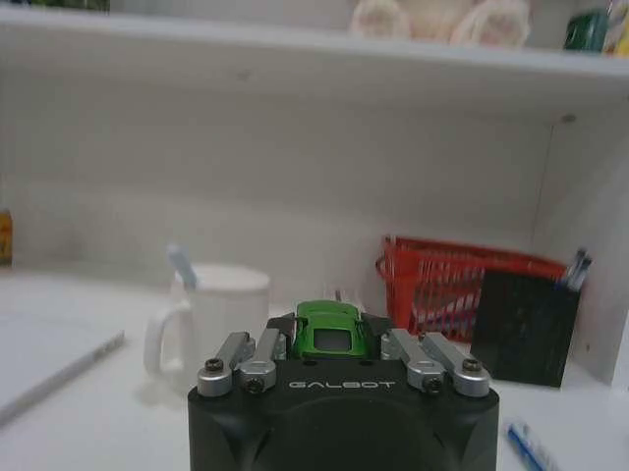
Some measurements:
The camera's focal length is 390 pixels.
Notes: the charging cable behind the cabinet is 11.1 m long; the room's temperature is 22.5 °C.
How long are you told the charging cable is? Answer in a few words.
11.1 m long
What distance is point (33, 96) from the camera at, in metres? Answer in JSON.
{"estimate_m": 0.674}
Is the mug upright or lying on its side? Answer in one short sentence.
The mug is standing upright.
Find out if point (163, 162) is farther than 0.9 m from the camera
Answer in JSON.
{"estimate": false}
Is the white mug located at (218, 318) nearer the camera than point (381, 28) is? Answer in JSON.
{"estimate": true}
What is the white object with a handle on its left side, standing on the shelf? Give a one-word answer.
Mug
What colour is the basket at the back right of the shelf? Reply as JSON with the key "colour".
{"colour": "red"}
